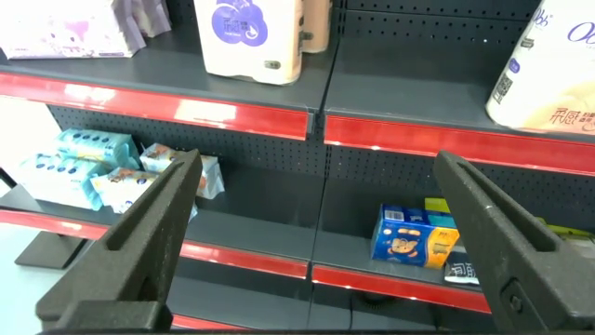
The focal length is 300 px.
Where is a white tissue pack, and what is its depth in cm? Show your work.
Location: (248, 28)
Endpoints: (201, 42), (301, 42)
Span in the image = 301 − 201 = 100 px
Real span ≈ 14.8 cm
Depth = focal length × real span ÷ span in the image = 300 × 14.8 ÷ 100 = 44.4 cm
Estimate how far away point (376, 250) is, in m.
0.661
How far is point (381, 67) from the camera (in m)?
0.516
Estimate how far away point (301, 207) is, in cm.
78.1
